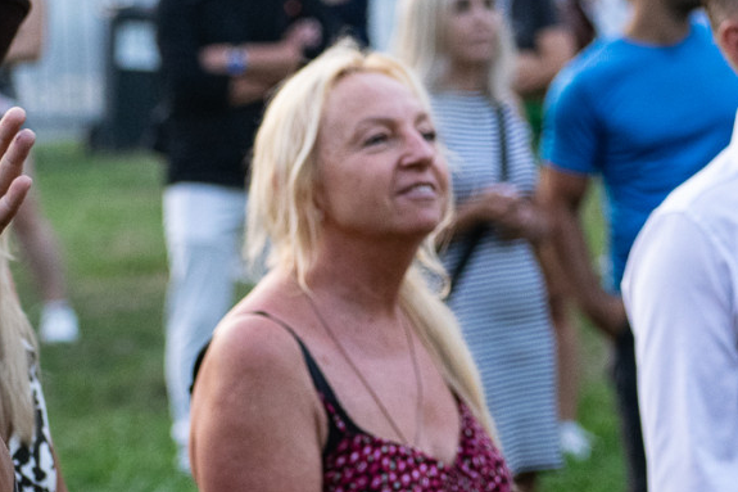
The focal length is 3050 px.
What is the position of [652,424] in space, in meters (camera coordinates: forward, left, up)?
(5.76, -0.54, -0.34)

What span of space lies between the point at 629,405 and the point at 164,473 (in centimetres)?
357

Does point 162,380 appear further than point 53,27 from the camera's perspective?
No

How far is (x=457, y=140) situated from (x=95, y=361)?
6484 mm

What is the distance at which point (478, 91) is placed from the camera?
9.83m

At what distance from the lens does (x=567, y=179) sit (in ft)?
31.0

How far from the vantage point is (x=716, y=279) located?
5603mm

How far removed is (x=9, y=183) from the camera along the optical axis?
12.8ft

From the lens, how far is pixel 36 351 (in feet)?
18.2

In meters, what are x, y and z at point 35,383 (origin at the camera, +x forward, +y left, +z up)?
(5.40, 0.59, -0.24)

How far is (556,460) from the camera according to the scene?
9.48m

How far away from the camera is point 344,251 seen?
20.3ft

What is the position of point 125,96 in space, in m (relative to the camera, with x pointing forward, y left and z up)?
(33.44, 2.67, 1.63)

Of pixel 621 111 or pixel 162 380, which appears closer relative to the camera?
pixel 621 111

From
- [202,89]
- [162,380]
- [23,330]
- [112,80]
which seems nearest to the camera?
[23,330]

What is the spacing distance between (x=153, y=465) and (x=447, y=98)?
3187 millimetres

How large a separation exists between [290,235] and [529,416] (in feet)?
10.5

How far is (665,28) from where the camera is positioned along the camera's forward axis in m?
9.29

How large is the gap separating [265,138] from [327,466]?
1.11 meters

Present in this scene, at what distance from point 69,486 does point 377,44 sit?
799 inches

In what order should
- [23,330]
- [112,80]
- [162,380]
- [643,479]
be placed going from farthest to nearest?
[112,80] → [162,380] → [643,479] → [23,330]

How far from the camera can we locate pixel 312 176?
6219 millimetres

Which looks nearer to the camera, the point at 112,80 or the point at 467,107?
the point at 467,107
